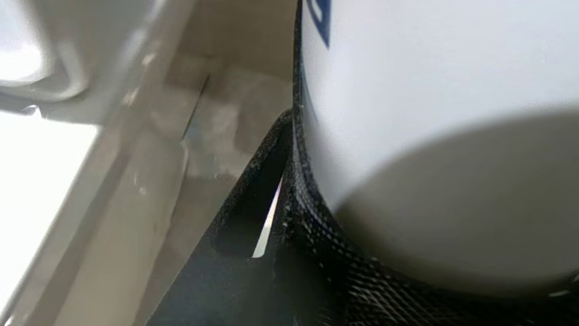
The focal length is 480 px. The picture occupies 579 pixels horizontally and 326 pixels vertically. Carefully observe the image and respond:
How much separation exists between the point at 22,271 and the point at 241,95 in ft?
1.91

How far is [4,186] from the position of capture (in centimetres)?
22.1

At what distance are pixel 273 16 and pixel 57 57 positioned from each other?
0.46 metres

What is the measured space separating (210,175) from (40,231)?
48.7 cm

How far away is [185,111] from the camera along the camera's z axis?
0.75m

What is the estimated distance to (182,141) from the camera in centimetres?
73.1

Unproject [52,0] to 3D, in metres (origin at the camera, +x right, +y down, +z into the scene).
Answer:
(-0.094, -0.065, 0.205)

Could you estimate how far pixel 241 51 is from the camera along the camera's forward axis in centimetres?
74.0

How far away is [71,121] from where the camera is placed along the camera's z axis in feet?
0.77

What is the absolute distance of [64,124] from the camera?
0.770 ft

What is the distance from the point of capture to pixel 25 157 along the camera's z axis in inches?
8.92

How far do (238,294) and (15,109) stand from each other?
7.75 inches

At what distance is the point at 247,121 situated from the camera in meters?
0.75

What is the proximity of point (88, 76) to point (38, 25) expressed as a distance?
3.4cm

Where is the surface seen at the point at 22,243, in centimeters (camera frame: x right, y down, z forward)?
(-10.7, 3.2, 21.4)

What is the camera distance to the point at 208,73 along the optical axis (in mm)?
787

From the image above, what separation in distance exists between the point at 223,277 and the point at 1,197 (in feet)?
0.57

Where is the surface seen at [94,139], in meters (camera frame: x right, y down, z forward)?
(-0.088, -0.011, 0.235)
